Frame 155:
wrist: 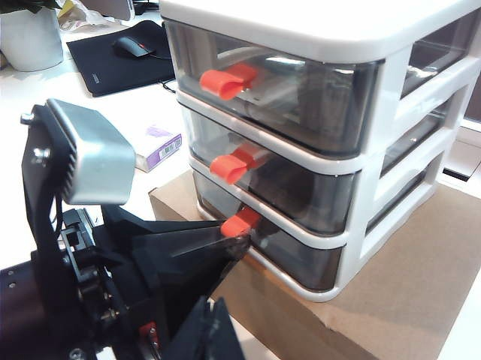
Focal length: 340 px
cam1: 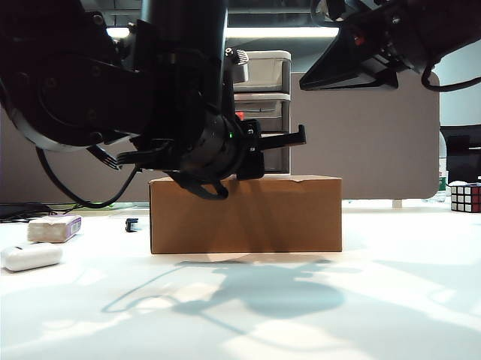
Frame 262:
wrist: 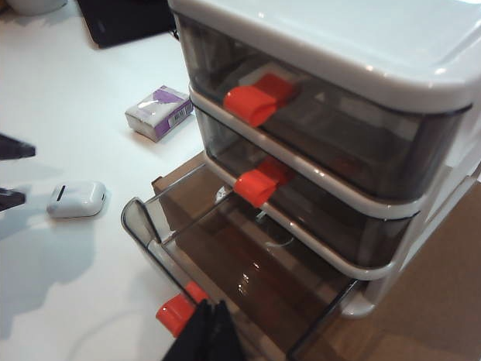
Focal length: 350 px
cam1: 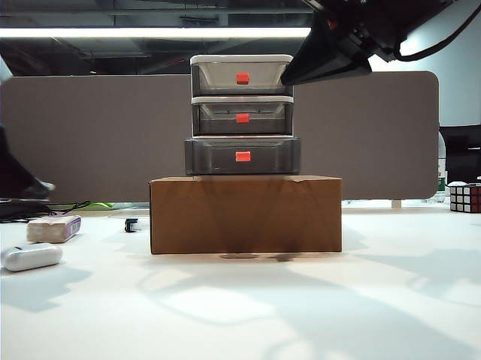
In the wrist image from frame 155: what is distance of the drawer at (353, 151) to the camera I'd estimate 14.3cm.
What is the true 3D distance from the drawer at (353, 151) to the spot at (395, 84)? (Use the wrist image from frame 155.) About 3.0cm.
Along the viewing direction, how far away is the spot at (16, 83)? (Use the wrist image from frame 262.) I'd say 56.6cm.
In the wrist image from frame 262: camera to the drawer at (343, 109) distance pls Roughly 11.6cm from the viewpoint.
